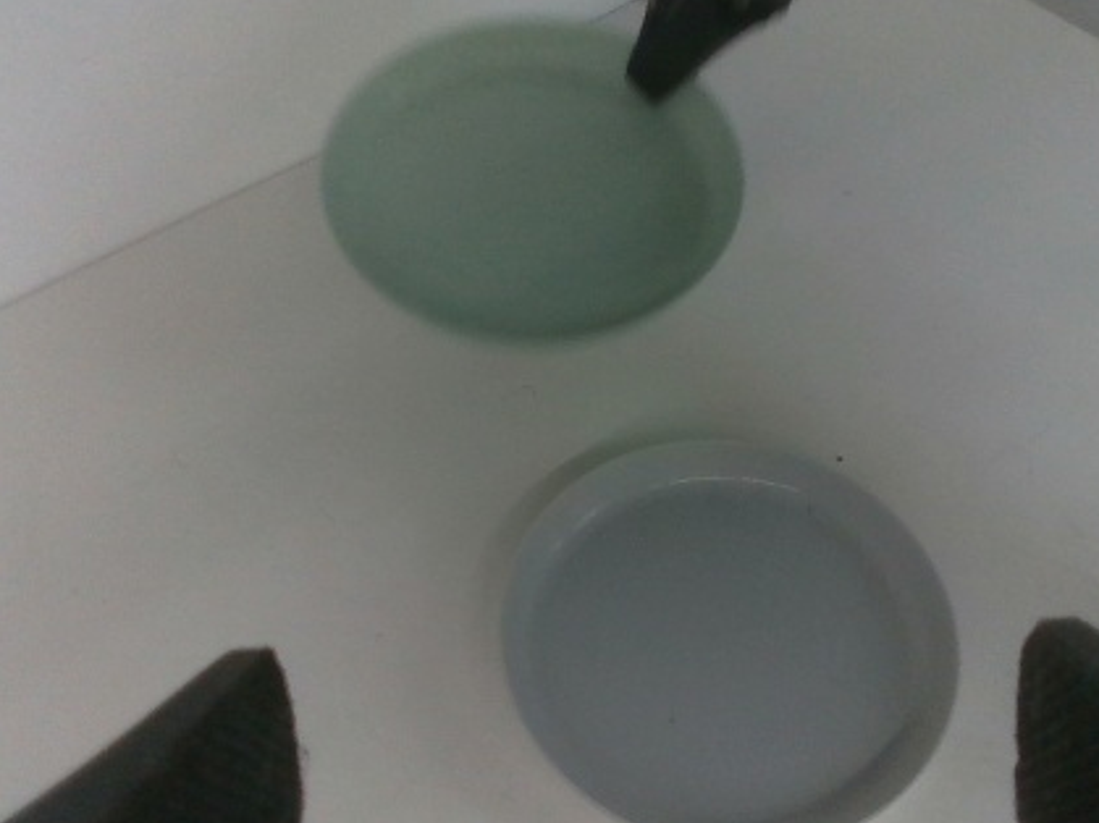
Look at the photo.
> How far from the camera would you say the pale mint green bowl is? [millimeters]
536 mm
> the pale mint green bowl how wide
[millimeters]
185 mm
